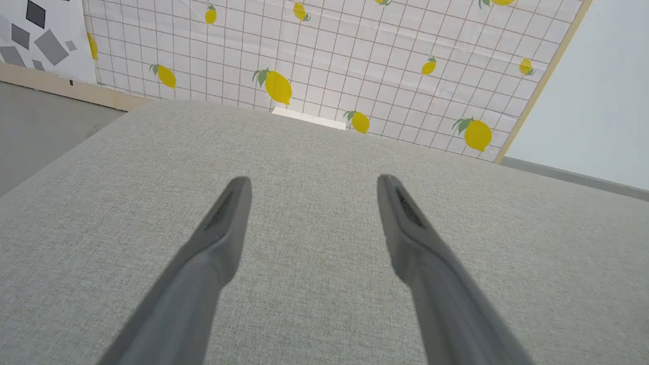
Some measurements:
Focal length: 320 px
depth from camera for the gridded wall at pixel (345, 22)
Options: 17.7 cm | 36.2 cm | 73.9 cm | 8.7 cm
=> 73.9 cm
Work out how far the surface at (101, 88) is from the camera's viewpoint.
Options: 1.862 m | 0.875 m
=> 0.875 m
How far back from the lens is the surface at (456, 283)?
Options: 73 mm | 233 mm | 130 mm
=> 73 mm
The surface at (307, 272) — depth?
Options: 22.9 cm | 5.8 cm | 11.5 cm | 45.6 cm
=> 22.9 cm
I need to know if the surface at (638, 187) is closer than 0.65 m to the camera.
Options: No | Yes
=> No
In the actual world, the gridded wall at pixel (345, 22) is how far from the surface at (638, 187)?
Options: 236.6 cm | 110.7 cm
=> 110.7 cm
